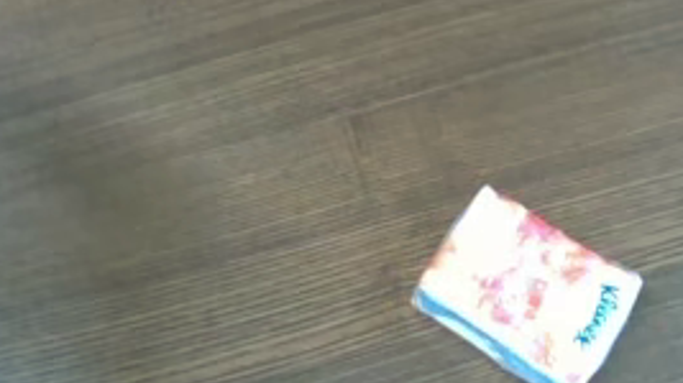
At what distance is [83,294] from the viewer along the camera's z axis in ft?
1.099

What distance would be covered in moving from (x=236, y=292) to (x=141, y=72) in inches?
4.36

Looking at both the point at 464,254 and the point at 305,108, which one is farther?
the point at 305,108

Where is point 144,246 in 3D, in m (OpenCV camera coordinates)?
(-0.080, 0.023, 0.343)

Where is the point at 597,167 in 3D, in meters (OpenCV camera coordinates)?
(0.113, -0.011, 0.361)

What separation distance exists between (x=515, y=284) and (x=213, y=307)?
120 millimetres

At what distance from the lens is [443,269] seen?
31.5cm

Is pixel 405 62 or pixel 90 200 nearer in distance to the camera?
pixel 90 200

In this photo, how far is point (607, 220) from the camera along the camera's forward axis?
13.82 inches

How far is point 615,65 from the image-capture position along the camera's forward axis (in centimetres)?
38.1

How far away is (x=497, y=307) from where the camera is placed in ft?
1.013

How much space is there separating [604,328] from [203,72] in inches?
7.99

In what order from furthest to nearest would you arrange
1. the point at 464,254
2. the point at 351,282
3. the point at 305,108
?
the point at 305,108
the point at 351,282
the point at 464,254

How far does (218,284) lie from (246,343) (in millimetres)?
27

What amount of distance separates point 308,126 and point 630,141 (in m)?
0.144

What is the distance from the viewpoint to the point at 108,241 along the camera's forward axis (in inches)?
13.53

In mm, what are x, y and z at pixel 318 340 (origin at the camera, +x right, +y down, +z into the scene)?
(-9, 60, 329)

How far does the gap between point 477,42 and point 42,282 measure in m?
0.216

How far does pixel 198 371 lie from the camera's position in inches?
12.74

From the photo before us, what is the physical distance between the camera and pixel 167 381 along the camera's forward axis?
1.057 ft

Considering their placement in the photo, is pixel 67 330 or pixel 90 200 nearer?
pixel 67 330

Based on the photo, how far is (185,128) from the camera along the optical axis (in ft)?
1.195

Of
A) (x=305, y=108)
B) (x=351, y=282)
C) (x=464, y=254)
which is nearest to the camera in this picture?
(x=464, y=254)
